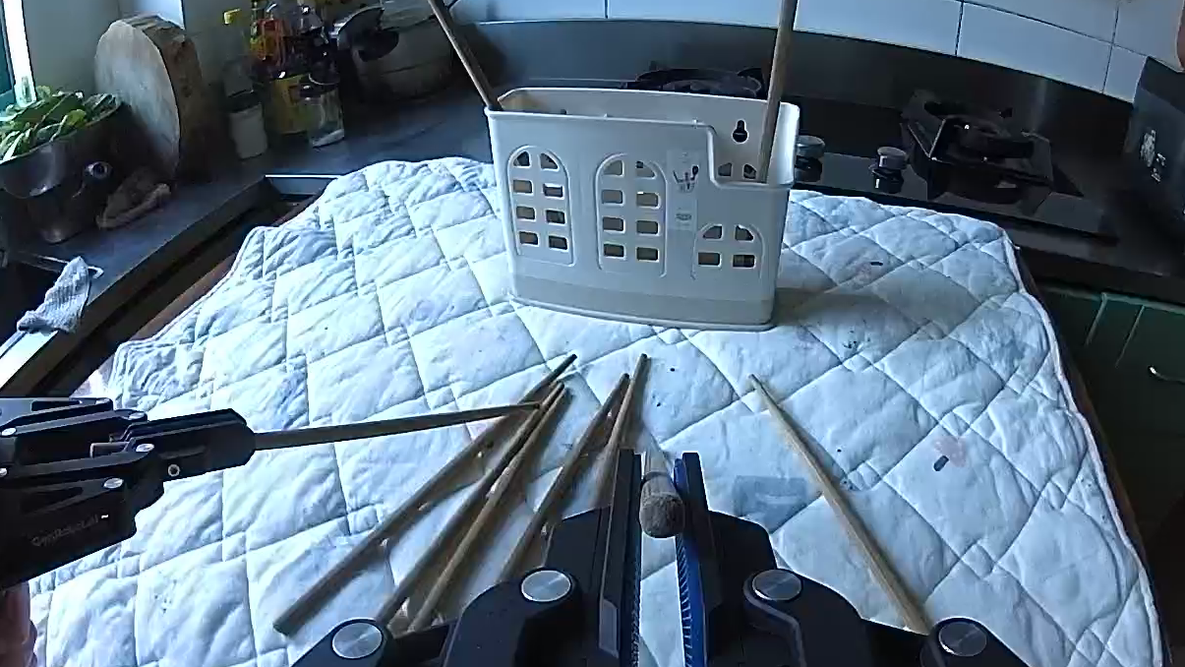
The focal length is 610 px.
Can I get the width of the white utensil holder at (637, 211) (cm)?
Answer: 18.4 centimetres.
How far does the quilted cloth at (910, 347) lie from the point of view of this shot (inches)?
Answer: 15.4 inches.
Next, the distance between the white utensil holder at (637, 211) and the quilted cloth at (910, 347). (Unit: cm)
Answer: 20.7 centimetres.
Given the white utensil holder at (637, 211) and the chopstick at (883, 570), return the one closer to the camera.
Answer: The chopstick.
